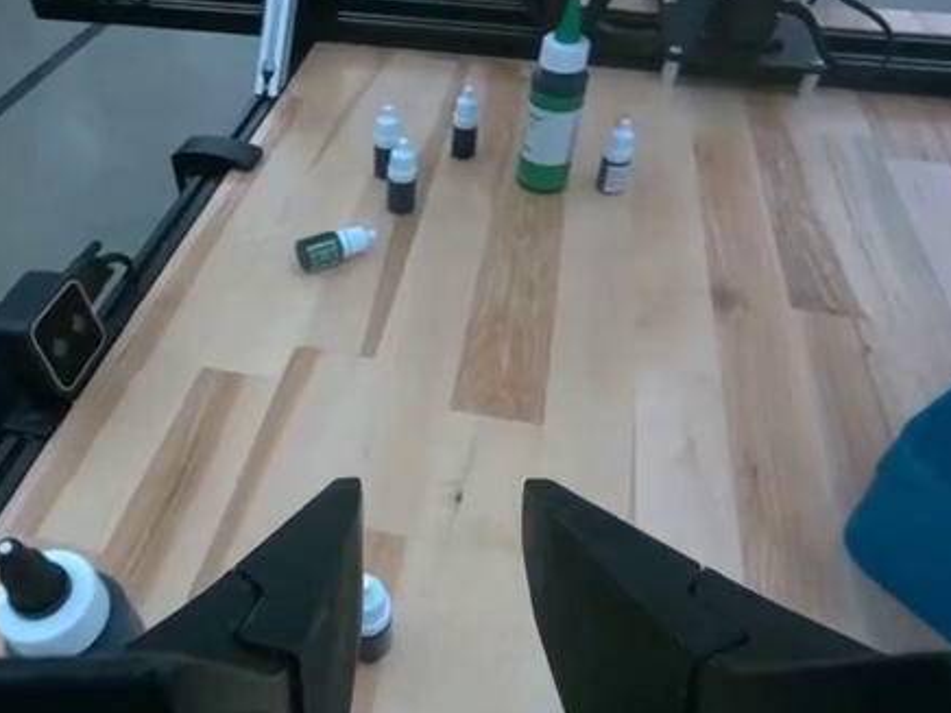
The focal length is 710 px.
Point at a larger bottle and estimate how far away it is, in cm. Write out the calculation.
Position in the image: (559, 75)
Edge pixels: (530, 89), (583, 99)
Size in the image = sqrt((583 - 530)**2 + (99 - 89)**2) = 54 px
Physical size ~ 3.3 cm
Depth = focal length * physical size / size in the image = 710 * 3.3 / 54 = 43.4 cm
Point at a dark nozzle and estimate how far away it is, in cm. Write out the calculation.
Position in the image: (35, 583)
Edge pixels: (6, 595), (45, 557)
Size in the image = sqrt((45 - 6)**2 + (595 - 557)**2) = 54 px
Physical size ~ 1.3 cm
Depth = focal length * physical size / size in the image = 710 * 1.3 / 54 = 17.1 cm
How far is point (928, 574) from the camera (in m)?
0.263
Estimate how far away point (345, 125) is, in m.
0.540
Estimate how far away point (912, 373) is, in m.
0.364
